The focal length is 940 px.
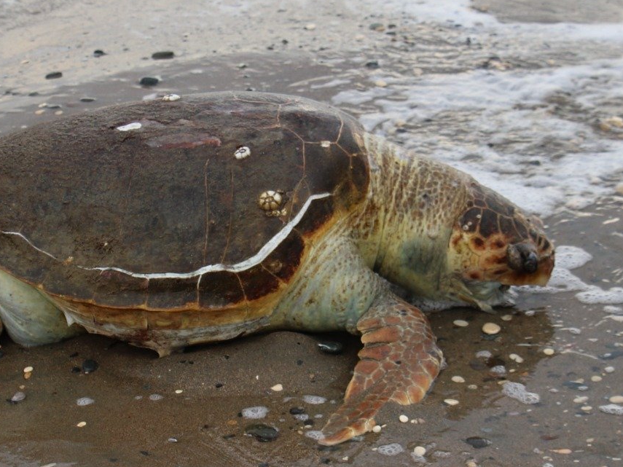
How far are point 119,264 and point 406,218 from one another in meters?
1.21

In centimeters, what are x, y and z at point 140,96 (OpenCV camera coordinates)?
(-103, -83, 559)

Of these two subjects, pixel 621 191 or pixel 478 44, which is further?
pixel 478 44

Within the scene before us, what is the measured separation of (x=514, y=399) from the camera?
3.39 metres

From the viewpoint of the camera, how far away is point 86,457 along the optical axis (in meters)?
3.05

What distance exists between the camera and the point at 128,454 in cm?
307

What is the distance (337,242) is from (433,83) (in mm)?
2511

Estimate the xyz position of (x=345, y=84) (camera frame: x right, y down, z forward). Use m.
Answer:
(0.20, -0.92, 5.89)

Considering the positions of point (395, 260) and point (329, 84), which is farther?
point (329, 84)

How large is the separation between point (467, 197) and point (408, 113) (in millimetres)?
1730

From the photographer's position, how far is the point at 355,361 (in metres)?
3.65

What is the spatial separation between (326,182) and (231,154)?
1.26 feet

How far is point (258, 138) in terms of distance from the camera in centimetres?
365

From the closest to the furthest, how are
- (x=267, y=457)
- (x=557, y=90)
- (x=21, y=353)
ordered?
(x=267, y=457), (x=21, y=353), (x=557, y=90)

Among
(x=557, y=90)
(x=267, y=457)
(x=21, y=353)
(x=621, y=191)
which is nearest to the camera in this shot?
(x=267, y=457)

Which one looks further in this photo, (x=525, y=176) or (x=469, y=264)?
(x=525, y=176)

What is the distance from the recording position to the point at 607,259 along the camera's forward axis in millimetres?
4234

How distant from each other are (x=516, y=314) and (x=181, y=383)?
143 cm

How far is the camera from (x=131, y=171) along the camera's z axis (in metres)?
3.55

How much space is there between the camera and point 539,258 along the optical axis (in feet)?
12.7

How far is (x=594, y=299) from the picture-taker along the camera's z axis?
13.1 ft

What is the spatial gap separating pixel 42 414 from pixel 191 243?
824 millimetres

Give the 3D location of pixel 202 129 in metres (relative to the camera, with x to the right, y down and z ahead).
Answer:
(-0.43, -0.41, 3.68)
